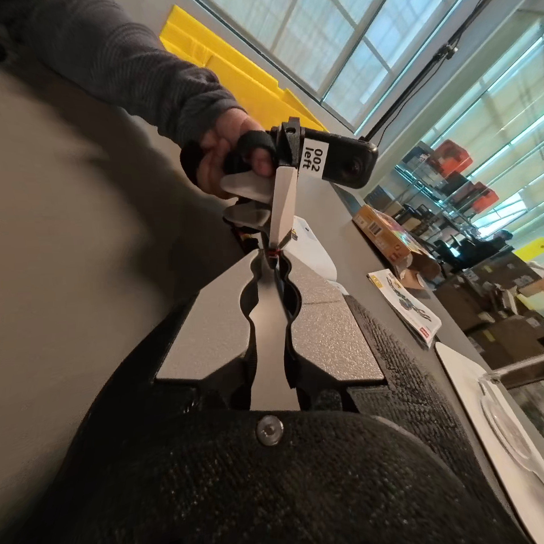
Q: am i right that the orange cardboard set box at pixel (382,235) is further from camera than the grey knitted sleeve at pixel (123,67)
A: Yes.
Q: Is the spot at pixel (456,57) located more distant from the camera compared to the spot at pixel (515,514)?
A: Yes.
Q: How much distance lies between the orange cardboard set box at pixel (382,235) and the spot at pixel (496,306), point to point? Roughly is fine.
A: Around 2.49 m.
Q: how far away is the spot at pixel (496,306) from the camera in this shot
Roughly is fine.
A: Maybe 2.11 m.
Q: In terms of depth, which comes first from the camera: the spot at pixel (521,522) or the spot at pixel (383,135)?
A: the spot at pixel (521,522)
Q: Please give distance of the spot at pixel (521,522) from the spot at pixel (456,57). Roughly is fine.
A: 3.89 m
